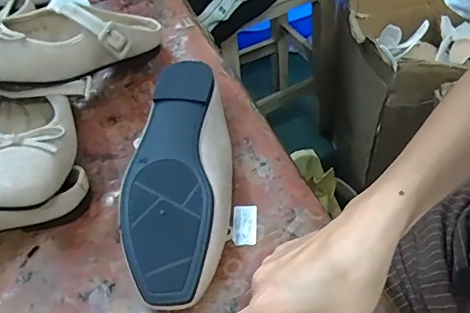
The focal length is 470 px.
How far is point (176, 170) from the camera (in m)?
0.39
